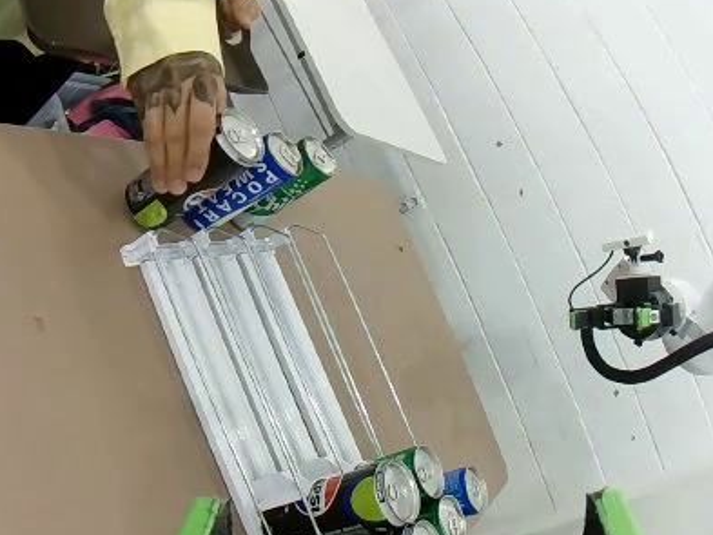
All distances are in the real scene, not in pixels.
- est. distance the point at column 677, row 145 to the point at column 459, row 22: 0.84 m
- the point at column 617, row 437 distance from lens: 1.96 m
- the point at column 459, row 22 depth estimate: 2.16 m
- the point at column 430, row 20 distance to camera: 2.20 m
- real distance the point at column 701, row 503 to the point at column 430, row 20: 1.85 m
